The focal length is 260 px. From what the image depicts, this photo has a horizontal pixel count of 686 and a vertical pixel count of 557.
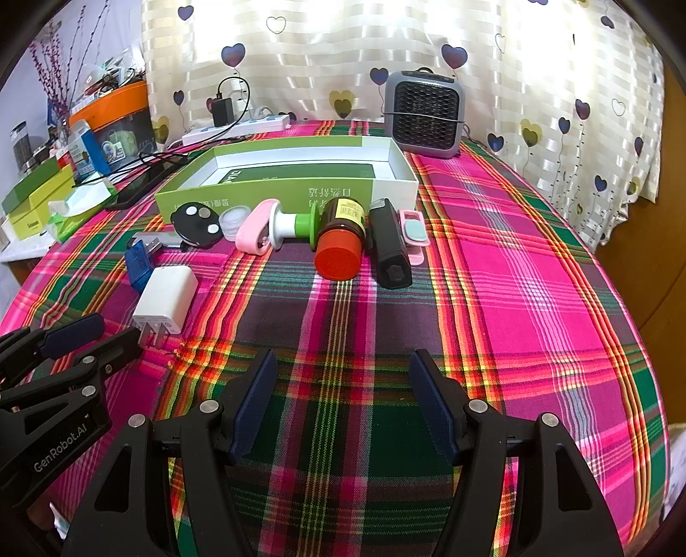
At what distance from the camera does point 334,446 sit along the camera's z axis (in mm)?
96

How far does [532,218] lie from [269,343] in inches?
11.58

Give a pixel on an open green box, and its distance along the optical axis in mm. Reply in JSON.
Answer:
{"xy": [278, 189], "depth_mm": 195}

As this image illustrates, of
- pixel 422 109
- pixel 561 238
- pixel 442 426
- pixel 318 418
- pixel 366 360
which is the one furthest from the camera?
pixel 422 109

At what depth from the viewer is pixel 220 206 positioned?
0.673 feet

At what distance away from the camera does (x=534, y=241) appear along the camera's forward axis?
201mm

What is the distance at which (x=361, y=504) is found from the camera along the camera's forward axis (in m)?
0.08

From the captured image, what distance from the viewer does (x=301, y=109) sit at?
0.53 meters

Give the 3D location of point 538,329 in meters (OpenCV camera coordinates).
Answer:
(0.127, 0.027, 0.133)

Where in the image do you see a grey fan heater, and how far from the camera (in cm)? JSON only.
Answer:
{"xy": [422, 114], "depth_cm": 29.9}

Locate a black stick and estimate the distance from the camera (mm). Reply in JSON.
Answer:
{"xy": [388, 244], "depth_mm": 149}

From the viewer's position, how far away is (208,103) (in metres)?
0.50

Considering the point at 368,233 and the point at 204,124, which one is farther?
the point at 204,124

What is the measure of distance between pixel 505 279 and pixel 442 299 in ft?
0.20

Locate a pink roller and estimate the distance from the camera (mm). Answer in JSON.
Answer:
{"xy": [257, 229], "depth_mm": 169}

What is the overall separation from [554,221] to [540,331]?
0.20m

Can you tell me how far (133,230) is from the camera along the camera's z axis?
21.9cm

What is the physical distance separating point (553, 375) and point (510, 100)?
25.56 inches

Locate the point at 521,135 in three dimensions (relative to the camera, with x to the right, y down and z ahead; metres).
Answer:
(0.469, -0.396, 0.480)

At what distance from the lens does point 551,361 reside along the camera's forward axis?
11.6 centimetres

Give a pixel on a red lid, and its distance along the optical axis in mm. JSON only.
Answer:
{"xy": [338, 244], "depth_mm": 145}

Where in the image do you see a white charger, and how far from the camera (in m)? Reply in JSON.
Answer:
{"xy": [165, 300], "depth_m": 0.128}

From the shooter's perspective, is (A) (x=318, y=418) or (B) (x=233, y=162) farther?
(B) (x=233, y=162)
